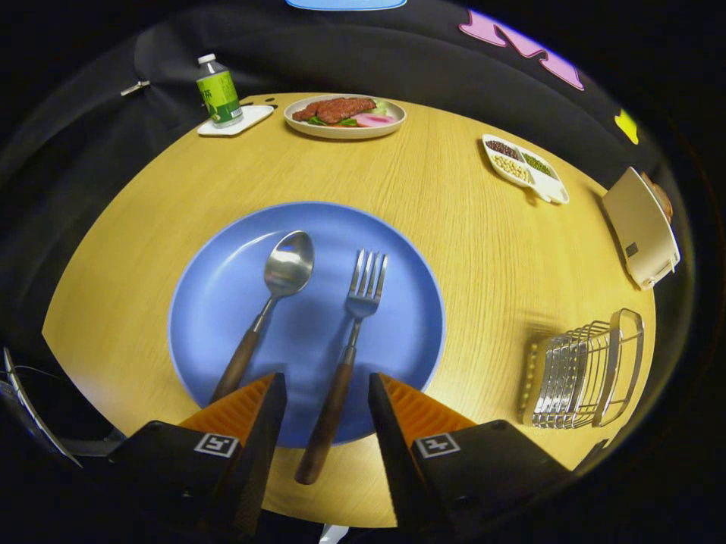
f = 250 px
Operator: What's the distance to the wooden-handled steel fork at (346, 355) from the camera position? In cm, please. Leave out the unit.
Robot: 15.8
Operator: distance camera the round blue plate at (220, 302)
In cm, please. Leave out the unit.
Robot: 17.5
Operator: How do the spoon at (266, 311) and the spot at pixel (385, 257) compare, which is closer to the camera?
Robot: spoon at (266, 311)
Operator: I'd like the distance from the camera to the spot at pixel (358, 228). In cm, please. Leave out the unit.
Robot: 21.1
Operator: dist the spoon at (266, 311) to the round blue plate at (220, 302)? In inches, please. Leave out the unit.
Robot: 1.7
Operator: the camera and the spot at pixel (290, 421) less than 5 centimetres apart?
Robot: No.
